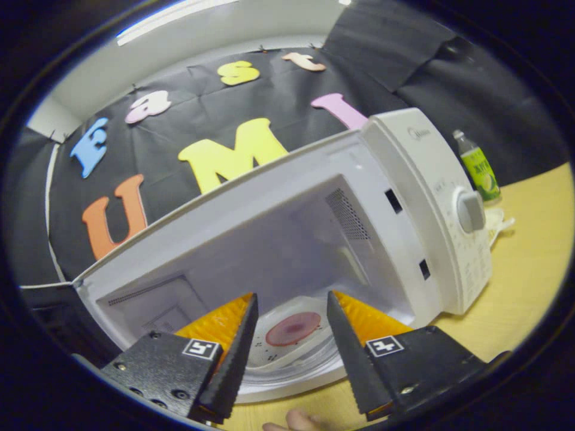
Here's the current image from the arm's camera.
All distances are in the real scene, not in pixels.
Can you measure the spot at 284,90 to the spot at 138,276?
89.5 cm
The spot at 378,254 and the spot at 384,101: distance?
89.8 cm
Find the distance between the spot at 420,273 and the camera.
14.6 cm
The spot at 284,90 or the spot at 138,276: which one is farther away from the camera?
the spot at 284,90
What's the depth of the spot at 384,276 in this frame?
17.1 cm
Does the spot at 384,101 fall at a range of less than 40 cm from the camera? Write 1 for yes and 0 for no.
0
Distance of the spot at 369,177 from the lens?
14.6 cm
Estimate the distance that separates the spot at 420,273 and the spot at 369,177.
11.6 cm
